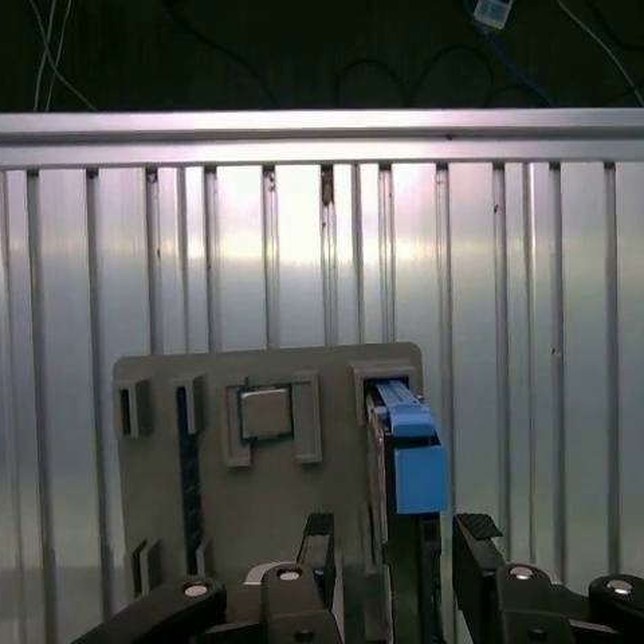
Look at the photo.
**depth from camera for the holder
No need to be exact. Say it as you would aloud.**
fourteen inches

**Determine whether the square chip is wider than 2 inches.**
no

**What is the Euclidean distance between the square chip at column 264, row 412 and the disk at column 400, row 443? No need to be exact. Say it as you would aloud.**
six inches

